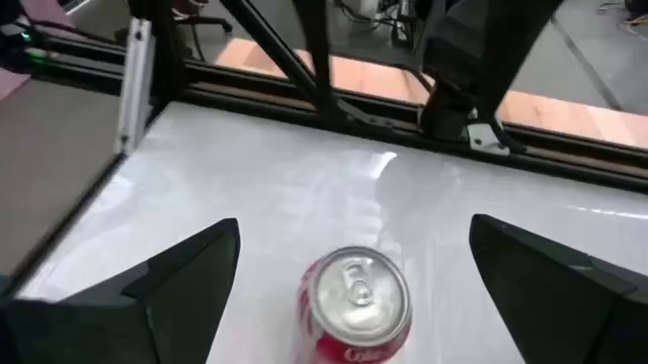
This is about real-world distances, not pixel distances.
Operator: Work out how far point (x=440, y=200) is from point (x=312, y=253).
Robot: Looks like 17.3 centimeters.
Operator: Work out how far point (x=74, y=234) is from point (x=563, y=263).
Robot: Looks like 39.1 centimeters.
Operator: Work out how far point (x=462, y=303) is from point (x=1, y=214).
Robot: Looks like 46.2 centimeters.
